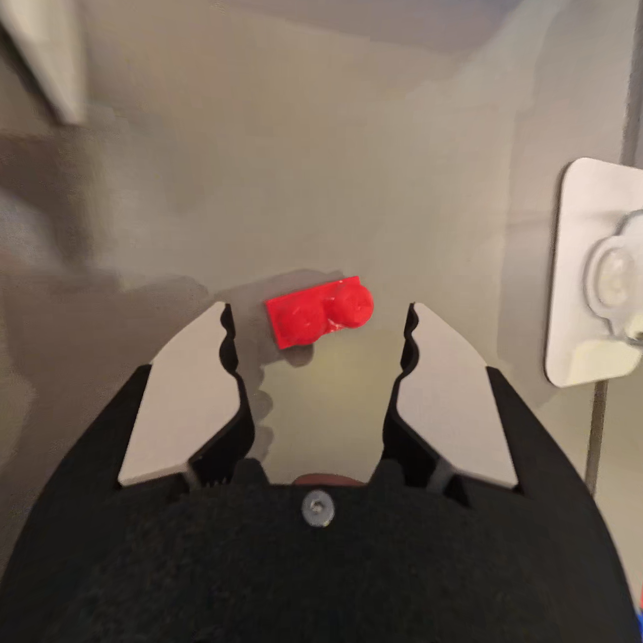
**Question:** How far away does the red two-stud mega block at (318, 311) sit from the point where this was shot in mm? Answer in JSON.
**Answer:** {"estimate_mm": 153}

**Question:** What distance separates point (113, 35) from the camera in mm? Answer in JSON.
**Answer:** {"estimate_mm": 139}

**Question:** depth of point (112, 174)
Measure in mm. Answer in JSON.
**Answer:** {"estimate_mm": 145}

**Question:** Which is closest to the camera between point (454, 228) and point (182, 82)? Answer in JSON.
**Answer:** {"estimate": "point (182, 82)"}

